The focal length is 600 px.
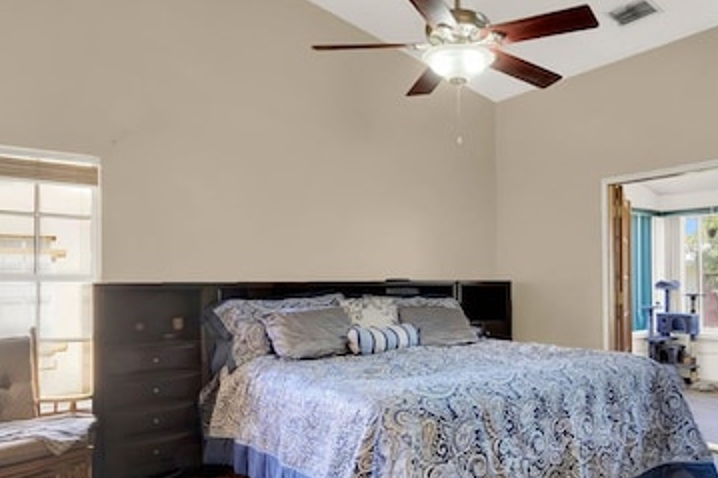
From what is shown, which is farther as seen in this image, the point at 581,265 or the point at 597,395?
the point at 581,265

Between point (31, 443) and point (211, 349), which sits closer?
point (31, 443)

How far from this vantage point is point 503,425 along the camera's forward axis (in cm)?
238

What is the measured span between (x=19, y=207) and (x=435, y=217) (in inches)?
116

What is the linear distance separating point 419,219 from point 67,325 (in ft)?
8.66

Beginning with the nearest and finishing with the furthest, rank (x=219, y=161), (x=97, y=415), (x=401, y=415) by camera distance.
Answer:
(x=401, y=415), (x=97, y=415), (x=219, y=161)

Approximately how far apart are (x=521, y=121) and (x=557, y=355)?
2.72 meters

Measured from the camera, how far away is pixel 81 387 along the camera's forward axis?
424 centimetres

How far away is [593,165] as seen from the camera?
15.4ft

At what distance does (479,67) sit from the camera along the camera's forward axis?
2496 mm

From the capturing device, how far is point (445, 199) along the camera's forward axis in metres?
5.30

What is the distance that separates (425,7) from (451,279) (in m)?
3.25

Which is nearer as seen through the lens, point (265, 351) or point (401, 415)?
point (401, 415)

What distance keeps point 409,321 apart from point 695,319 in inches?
150

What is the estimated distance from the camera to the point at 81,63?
400 centimetres

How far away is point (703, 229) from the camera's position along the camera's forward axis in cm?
667

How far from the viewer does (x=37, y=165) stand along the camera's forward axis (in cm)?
400

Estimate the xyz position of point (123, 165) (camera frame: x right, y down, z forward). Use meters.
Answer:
(-1.42, -0.45, 4.06)

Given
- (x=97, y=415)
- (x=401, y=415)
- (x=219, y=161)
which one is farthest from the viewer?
(x=219, y=161)

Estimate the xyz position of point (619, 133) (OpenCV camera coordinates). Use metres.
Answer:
(2.05, -0.84, 4.48)

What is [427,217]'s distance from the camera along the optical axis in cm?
519

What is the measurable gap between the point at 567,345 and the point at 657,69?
231cm

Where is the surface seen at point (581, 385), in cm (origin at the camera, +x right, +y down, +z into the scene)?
(105, 69, 268)
